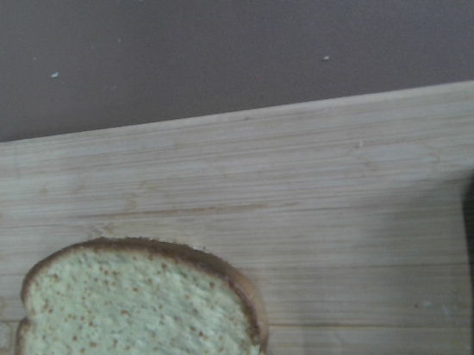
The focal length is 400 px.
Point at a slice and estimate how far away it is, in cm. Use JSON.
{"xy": [134, 318], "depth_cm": 15.9}
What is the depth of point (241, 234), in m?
0.16
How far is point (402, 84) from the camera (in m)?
0.16
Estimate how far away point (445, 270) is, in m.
0.14
